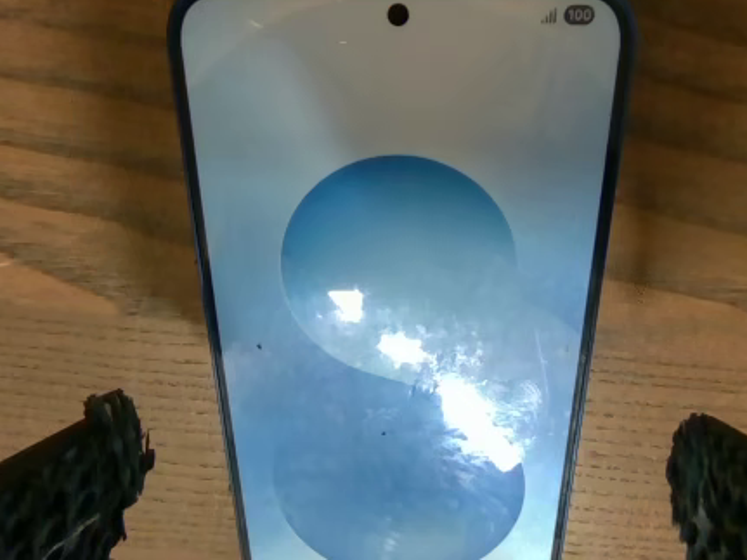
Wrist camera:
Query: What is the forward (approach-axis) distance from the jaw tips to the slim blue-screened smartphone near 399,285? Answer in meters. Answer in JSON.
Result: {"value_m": 0.021}
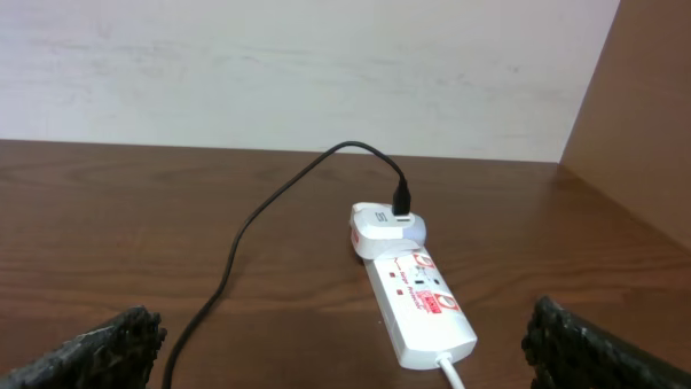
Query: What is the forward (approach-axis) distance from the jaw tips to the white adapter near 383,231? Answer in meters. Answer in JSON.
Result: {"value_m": 0.234}
